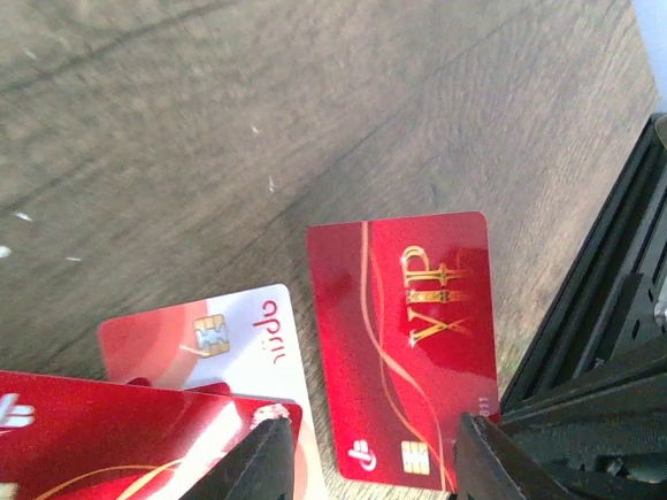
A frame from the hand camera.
1. Forward distance along the gripper's pointing direction, fingertips to the red card marked VIP at (x=403, y=345), in mm?
about 40 mm
